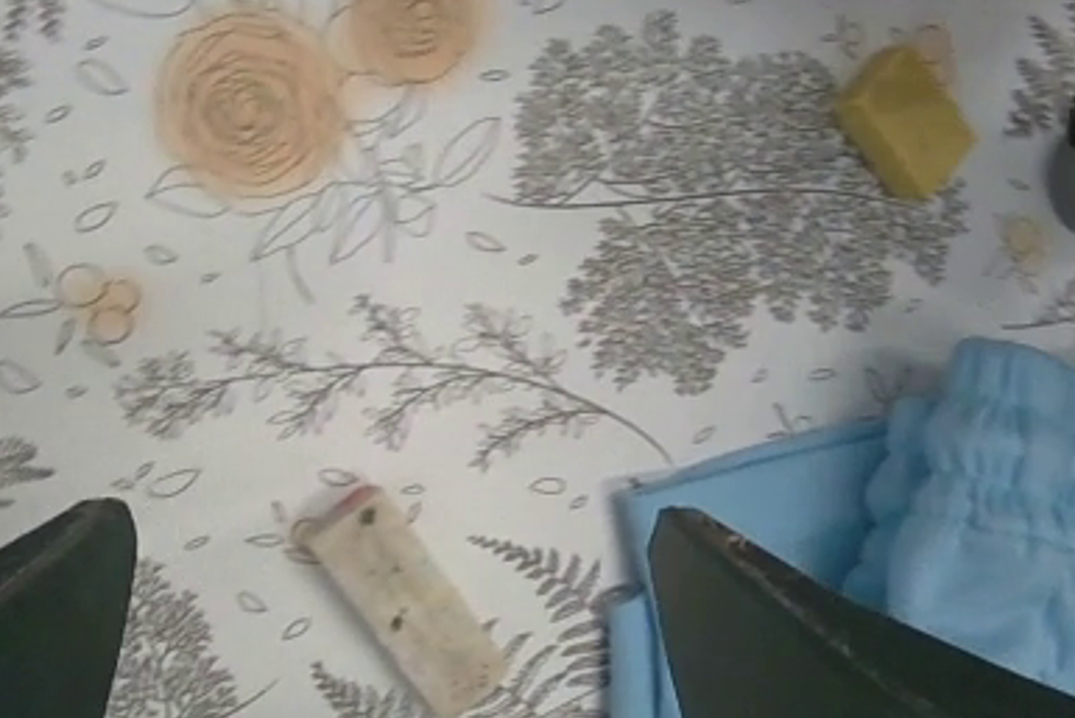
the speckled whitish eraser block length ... 5.7 cm.
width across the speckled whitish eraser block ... 2.0 cm.
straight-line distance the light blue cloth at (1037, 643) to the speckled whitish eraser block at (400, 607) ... 14.4 cm.
